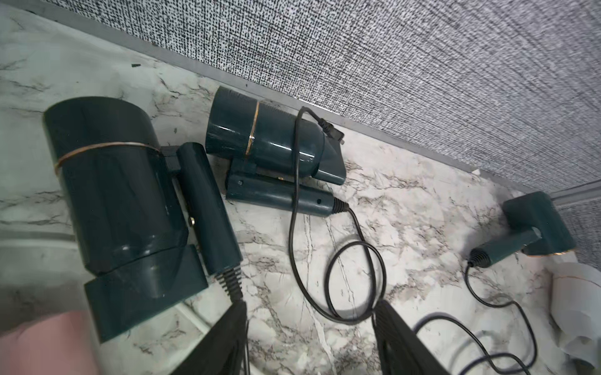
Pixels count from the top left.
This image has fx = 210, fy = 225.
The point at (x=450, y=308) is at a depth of 31 cm.
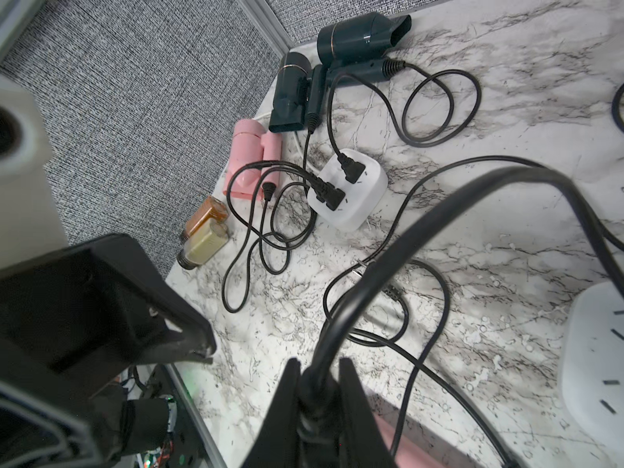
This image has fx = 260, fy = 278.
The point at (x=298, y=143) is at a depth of 51 cm.
